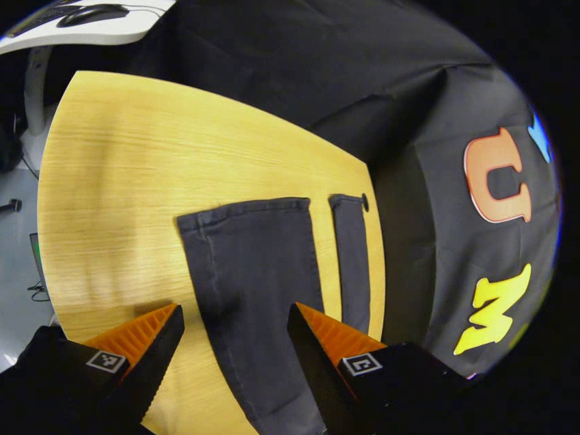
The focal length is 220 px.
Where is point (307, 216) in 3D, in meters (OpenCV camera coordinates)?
(0.024, -0.001, 0.290)

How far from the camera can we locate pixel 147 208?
125mm

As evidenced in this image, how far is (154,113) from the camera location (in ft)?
0.453

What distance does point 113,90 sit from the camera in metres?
0.105

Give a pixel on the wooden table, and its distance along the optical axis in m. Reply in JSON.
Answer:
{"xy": [135, 178], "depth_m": 0.120}

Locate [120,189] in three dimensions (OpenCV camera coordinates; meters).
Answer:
(-0.108, -0.022, 0.110)

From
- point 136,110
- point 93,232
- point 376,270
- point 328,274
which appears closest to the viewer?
point 93,232

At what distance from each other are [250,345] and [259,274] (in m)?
0.079

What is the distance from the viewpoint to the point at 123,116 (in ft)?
0.377

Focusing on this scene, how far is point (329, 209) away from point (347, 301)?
18.5 cm

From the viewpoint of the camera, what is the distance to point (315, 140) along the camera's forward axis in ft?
1.277

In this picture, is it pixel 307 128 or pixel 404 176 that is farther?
pixel 307 128

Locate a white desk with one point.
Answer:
[94, 24]

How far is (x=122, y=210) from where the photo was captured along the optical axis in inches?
4.30

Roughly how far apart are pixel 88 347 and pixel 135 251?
3.12 inches

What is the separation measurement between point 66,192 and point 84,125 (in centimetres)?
5.9

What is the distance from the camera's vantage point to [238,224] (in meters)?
0.190

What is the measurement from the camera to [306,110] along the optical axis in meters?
0.675

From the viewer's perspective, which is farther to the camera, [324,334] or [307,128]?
[307,128]
